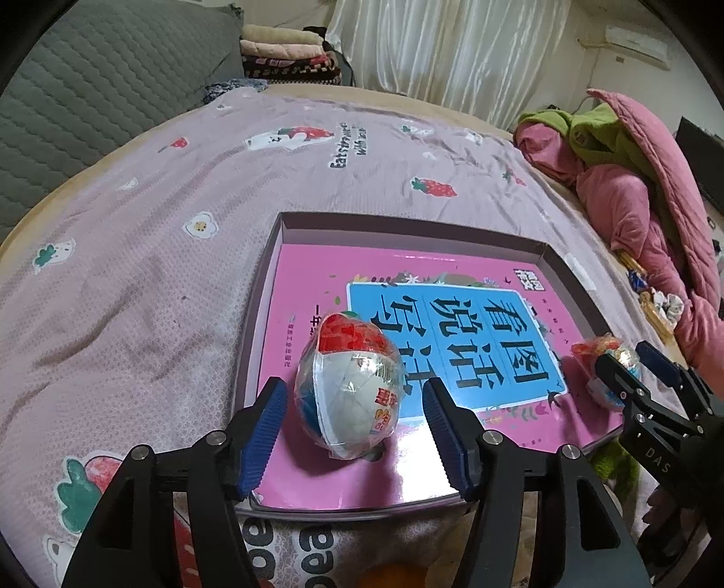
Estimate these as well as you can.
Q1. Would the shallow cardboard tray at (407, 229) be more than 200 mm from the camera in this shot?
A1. Yes

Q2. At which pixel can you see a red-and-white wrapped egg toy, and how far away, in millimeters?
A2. (346, 380), 112 mm

